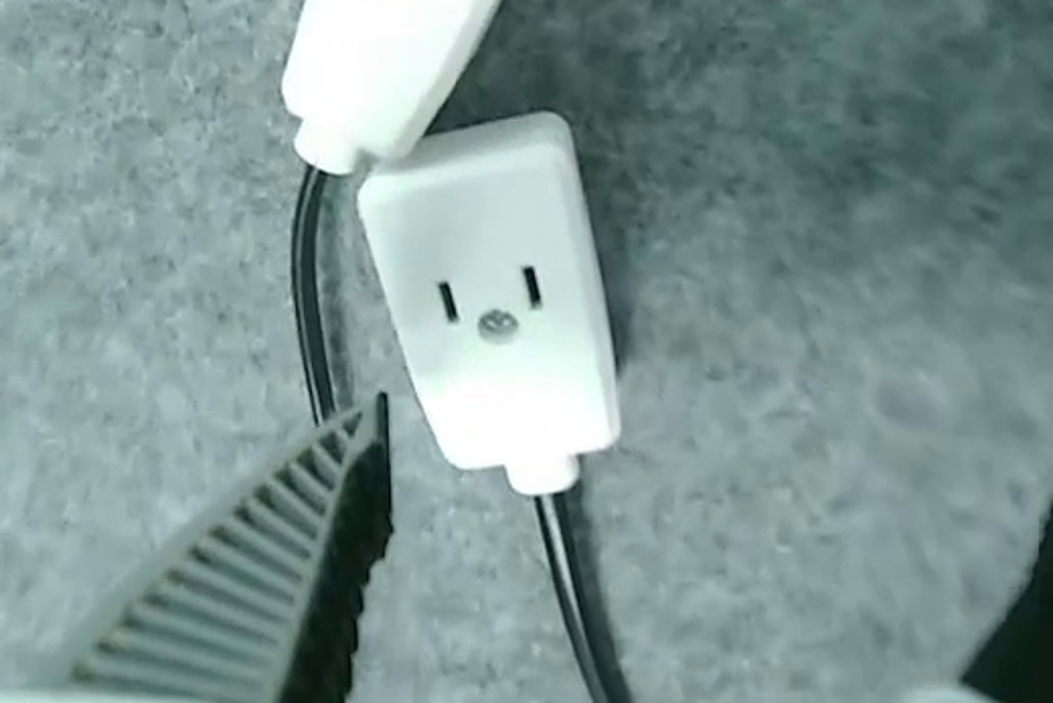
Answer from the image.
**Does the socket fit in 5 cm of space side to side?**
yes

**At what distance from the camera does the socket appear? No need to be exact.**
roughly 13 cm

